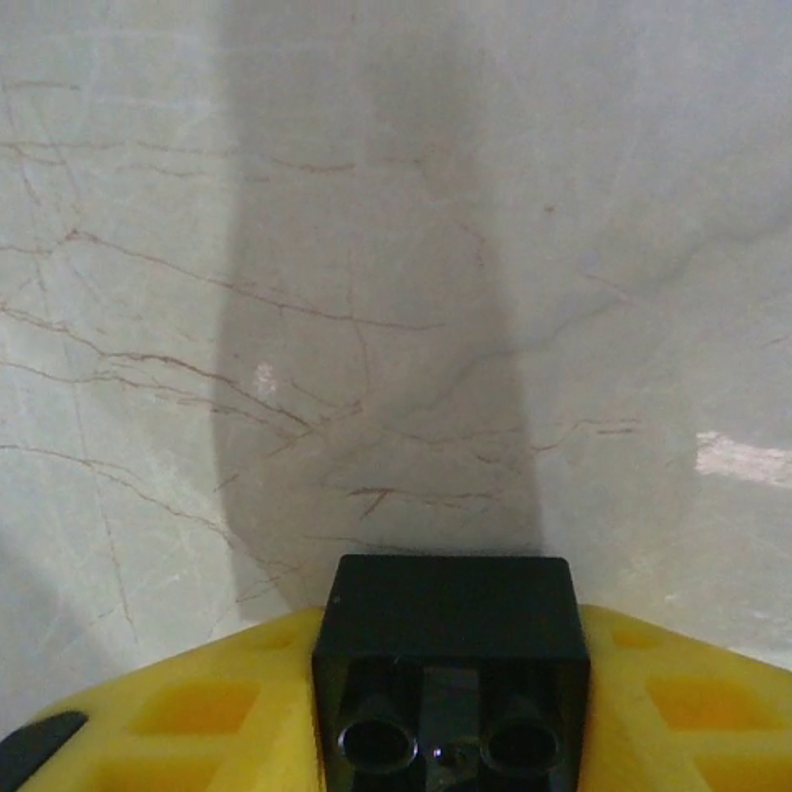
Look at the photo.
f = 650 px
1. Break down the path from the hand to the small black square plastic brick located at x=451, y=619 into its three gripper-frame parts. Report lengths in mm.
Right: 0 mm, up: 14 mm and back: 10 mm
